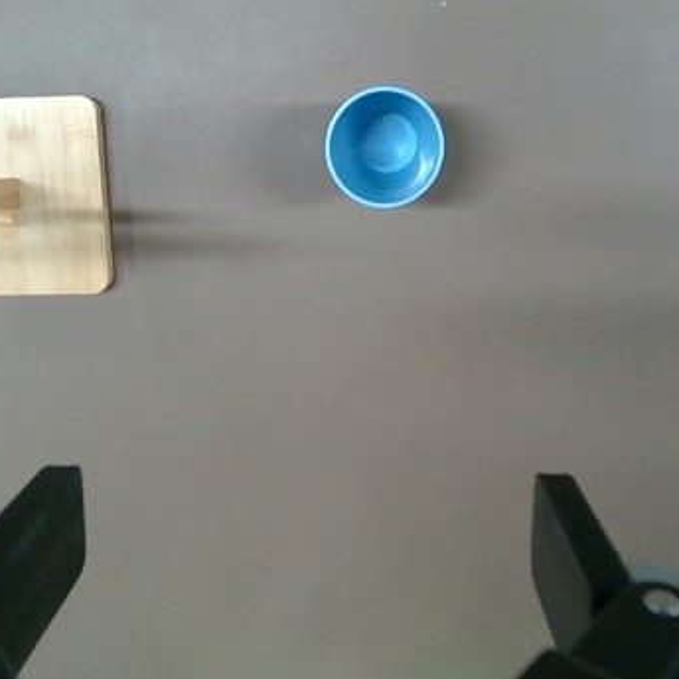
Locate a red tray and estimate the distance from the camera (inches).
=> I don't see a red tray.
Could you tell me the side and height adjustment to line the gripper up with the small light-blue tapered plastic cup at (383, 145)? Use a full sentence.
=> The lateral and vertical move bringing the gripper in line with the small light-blue tapered plastic cup at (383, 145) is 1.2 inches right and 3.5 inches up.
